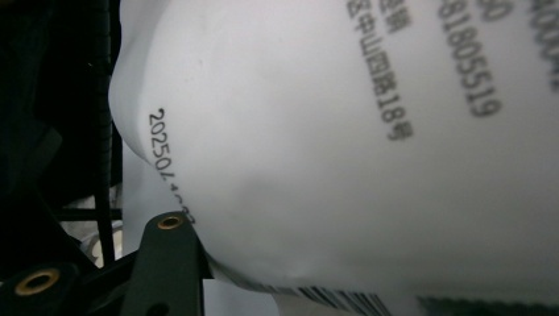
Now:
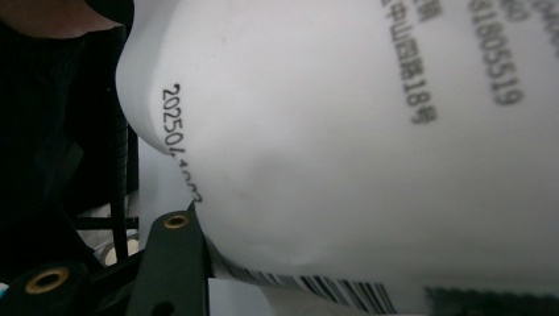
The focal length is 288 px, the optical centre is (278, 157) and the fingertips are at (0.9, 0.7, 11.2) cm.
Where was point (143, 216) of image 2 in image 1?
[126, 207]
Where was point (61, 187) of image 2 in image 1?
[37, 177]
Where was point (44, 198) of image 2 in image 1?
[11, 186]
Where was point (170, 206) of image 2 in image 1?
[158, 200]
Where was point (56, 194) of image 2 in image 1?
[31, 183]
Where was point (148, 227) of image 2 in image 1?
[139, 225]
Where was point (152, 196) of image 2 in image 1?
[136, 188]
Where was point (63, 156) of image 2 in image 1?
[39, 140]
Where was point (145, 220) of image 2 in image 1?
[130, 211]
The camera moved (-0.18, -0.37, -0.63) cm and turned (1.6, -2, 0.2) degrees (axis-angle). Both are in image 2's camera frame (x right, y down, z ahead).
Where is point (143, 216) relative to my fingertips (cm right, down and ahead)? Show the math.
Same point in image 1: (126, 207)
Lens distortion: small
With the camera's turn undone = (126, 207) rotated by (-1.6, 2, -0.2) degrees = (138, 215)
Parallax in x = 138 - 143 = -5 px, too small to triangulate
Depth by eye ≈ 25.4 cm
Right of the camera ≈ -12.1 cm
Down from the camera ≈ 5.3 cm
Offset = (right, down, depth) - fingertips = (-12.1, 5.3, 25.4) - (0.9, 0.7, 11.2) = (-13.0, 4.6, 14.2) cm
Between the fingers? no
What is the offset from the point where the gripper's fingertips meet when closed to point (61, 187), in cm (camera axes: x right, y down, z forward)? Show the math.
Same point in image 1: (37, 177)
Lens distortion: small
With the camera's turn undone = (37, 177) rotated by (-1.6, 2, -0.2) degrees = (53, 185)
Parallax in x = 53 - 61 = -8 px, too small to triangulate
Depth by eye ≈ 24.7 cm
Right of the camera ≈ -18.9 cm
Down from the camera ≈ 2.6 cm
Offset = (right, down, depth) - fingertips = (-18.9, 2.6, 24.7) - (0.9, 0.7, 11.2) = (-19.8, 1.9, 13.5) cm
Between the fingers? no
